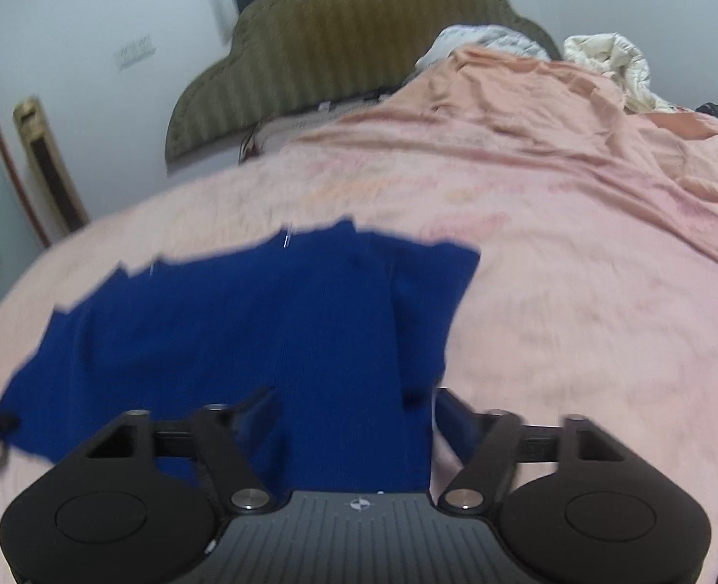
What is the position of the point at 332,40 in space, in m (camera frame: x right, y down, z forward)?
(-0.109, -1.059, 1.260)

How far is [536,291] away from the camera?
0.761 ft

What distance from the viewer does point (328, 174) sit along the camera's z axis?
504 mm

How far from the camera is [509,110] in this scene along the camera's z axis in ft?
1.71

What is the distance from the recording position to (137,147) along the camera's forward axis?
1246 mm

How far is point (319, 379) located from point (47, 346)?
0.36 metres

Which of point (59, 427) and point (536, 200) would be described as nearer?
point (59, 427)

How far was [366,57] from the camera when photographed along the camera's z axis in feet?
4.41

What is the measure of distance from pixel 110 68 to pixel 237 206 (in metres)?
1.30

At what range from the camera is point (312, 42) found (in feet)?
4.08

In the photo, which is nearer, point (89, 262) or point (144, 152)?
point (89, 262)

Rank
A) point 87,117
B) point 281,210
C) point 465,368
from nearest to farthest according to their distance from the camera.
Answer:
point 465,368 → point 281,210 → point 87,117

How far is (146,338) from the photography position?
0.28 metres

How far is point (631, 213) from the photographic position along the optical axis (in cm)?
27.2

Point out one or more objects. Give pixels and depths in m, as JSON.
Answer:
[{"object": "peach blanket", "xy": [582, 125], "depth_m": 0.447}]

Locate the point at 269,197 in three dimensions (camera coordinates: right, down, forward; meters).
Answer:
(-0.127, -0.134, 0.493)

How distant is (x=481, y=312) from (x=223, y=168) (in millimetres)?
1483

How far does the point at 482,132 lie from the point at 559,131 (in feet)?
0.38
